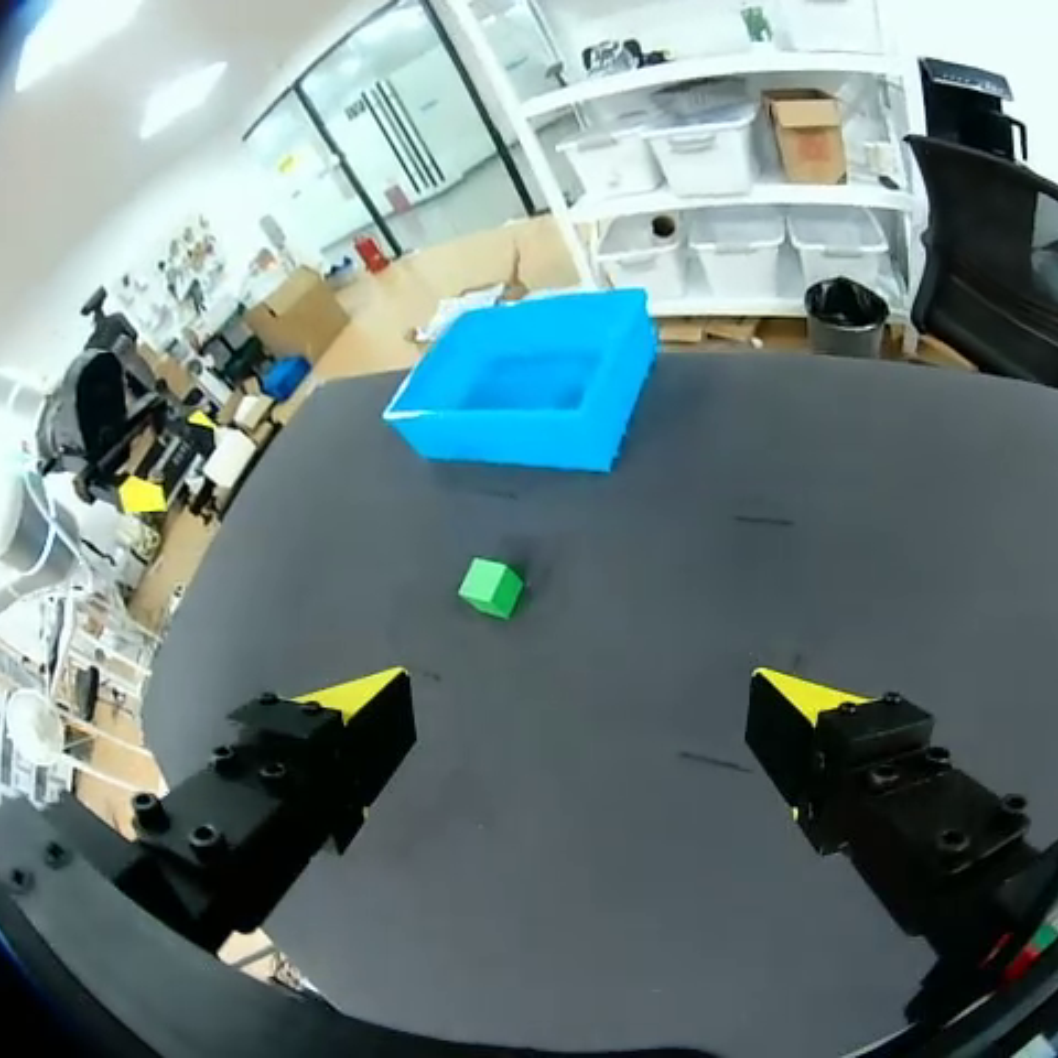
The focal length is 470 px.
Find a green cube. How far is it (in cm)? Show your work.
Location: (490, 587)
Edge pixels: (465, 573), (518, 600)
Size in pixels = √((518 − 465)² + (600 − 573)²) = 59 px
True size ≈ 4.2 cm
Distance = focal length × true size / size in pixels = 470 × 4.2 / 59 = 33.5 cm
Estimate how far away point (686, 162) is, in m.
0.966
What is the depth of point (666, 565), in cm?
30.7
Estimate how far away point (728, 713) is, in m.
0.241
